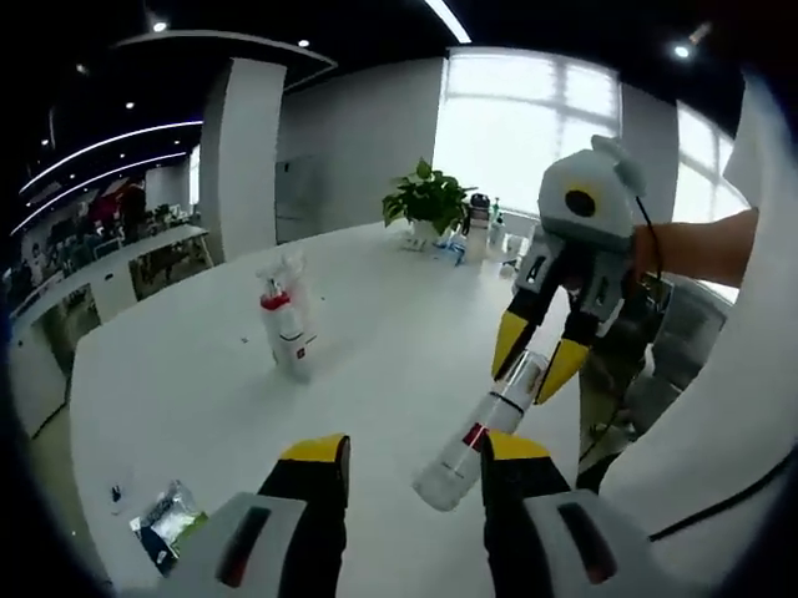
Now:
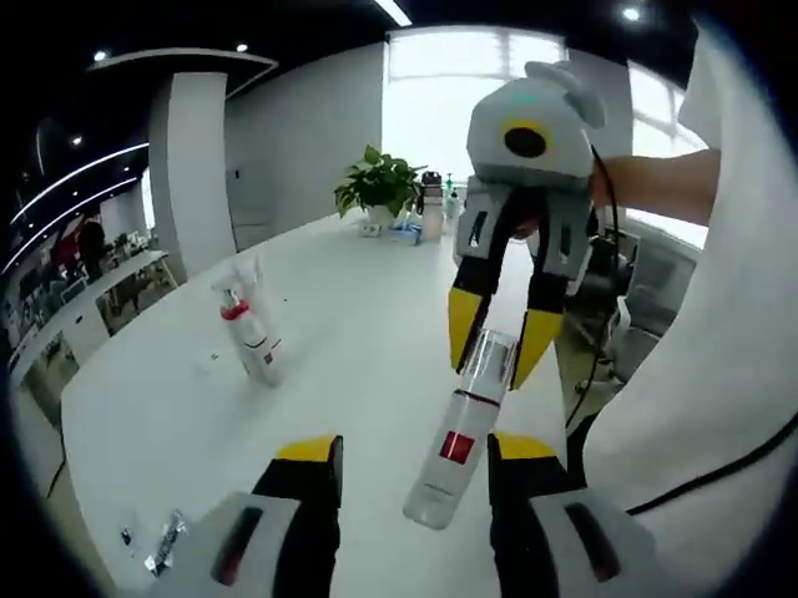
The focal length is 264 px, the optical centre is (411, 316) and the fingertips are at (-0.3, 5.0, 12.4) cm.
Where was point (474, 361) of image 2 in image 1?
[511, 373]
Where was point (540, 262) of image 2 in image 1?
[579, 301]
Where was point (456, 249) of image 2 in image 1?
[514, 282]
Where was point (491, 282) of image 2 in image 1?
[539, 315]
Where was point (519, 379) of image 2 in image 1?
[544, 396]
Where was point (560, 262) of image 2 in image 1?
[595, 304]
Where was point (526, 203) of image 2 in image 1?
[577, 254]
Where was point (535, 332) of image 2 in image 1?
[564, 358]
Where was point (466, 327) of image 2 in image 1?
[511, 343]
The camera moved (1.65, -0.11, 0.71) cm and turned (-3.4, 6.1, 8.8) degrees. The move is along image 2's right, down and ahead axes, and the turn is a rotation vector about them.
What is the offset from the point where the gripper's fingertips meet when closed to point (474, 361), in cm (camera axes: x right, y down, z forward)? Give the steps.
Match in image 1: (511, 373)
Lens distortion: too large to triangulate
Depth by eye ≈ 14.4 cm
Right of the camera ≈ 3.5 cm
Down from the camera ≈ 2.6 cm
From the fingertips = (right, down, depth) - fingertips = (3.5, 2.6, 14.4) - (-0.3, 5.0, 12.4) = (3.8, -2.4, 2.0) cm
Between the fingers? no
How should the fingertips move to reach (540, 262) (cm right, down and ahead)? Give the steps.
Match in image 1: (579, 301)
Lens distortion: too large to triangulate
Depth by eye ≈ 14.0 cm
Right of the camera ≈ 7.6 cm
Down from the camera ≈ -3.2 cm
From the fingertips = (right, down, depth) - fingertips = (7.6, -3.2, 14.0) - (-0.3, 5.0, 12.4) = (7.9, -8.2, 1.6) cm
Between the fingers? no
